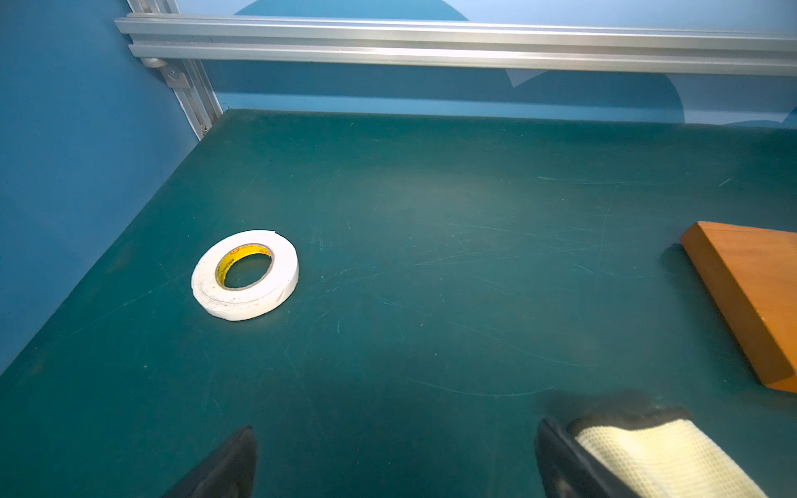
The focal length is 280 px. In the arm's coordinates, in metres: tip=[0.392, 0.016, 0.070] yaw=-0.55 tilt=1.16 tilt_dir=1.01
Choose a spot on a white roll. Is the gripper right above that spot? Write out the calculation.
White roll: pixel (245, 303)
Going straight down, the gripper lands at: (390, 460)
Error right in the picture ≈ -0.101 m
Error up in the picture ≈ 0.087 m
Picture right, in the arm's axes = (cos(yaw), sin(yaw)) = (cos(-0.55), sin(-0.55)) = (0.853, -0.523)
Picture up, in the arm's axes = (-sin(yaw), cos(yaw)) = (0.523, 0.853)
Move = error right × picture right + error up × picture up = -0.101 × (0.853, -0.523) + 0.087 × (0.523, 0.853) = (-0.041, 0.127) m
New position = tip + move = (0.392, 0.016) + (-0.041, 0.127) = (0.351, 0.143) m
Distance to move = √((-0.041)² + 0.127²) = 0.133 m
Lined up (within 0.02 m)? 0.133 ≥ 0.02, so no
